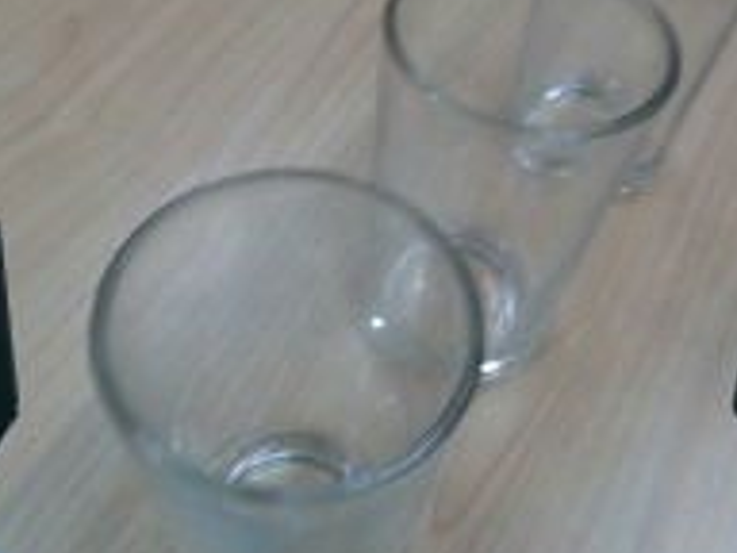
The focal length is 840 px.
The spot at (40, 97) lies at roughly 12.2in from the camera.
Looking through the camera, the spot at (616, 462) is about 9.6in away.
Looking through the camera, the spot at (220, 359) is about 7.2in away.
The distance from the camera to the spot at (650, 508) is 9.4in.
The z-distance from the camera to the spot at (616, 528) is 9.2in.
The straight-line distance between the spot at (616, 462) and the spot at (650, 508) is 0.6in.
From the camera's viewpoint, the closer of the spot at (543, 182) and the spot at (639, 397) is the spot at (543, 182).
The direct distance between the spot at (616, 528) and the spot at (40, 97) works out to 9.8in.
